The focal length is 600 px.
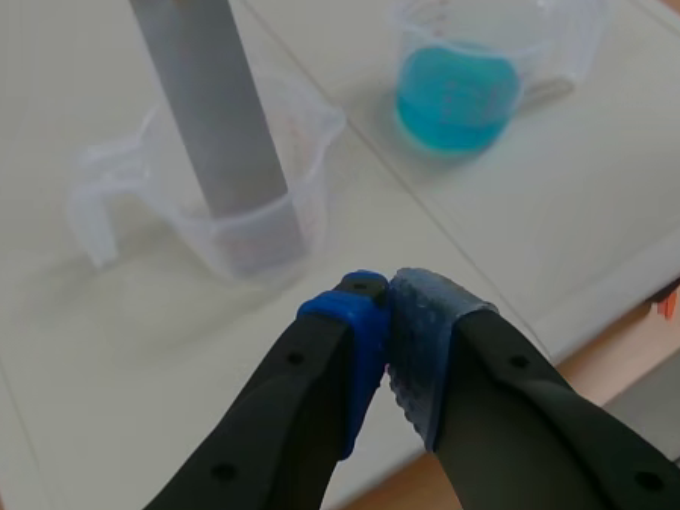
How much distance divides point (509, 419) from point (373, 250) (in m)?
0.26

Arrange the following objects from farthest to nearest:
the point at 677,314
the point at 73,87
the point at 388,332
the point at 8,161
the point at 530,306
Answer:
the point at 677,314 > the point at 73,87 > the point at 8,161 > the point at 530,306 > the point at 388,332

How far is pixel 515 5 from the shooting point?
0.37 m

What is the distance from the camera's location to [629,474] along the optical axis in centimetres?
6.7

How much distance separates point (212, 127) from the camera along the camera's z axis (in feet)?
0.98

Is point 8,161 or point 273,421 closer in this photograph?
point 273,421

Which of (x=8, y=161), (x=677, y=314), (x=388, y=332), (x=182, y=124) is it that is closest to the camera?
(x=388, y=332)

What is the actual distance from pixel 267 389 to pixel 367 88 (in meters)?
0.35

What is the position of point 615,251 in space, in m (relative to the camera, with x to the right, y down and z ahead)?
(0.160, -0.002, 0.346)

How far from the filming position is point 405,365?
0.407 ft

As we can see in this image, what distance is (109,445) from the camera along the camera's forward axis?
28.5 cm

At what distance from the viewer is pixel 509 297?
0.33m

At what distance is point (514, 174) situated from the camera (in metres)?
0.37

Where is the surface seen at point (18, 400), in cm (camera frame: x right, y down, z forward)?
(-16.1, 7.3, 29.3)

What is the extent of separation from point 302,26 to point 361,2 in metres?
0.05

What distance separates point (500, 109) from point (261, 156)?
6.07 inches

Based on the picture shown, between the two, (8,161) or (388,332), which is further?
(8,161)

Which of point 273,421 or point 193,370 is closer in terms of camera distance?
point 273,421

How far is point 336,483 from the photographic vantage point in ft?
0.94

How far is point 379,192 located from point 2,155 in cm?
24.3

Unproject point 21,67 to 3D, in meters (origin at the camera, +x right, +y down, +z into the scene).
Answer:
(-0.225, -0.133, 0.422)

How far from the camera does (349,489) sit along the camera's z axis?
0.935 ft

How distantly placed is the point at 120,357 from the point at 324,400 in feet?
0.80
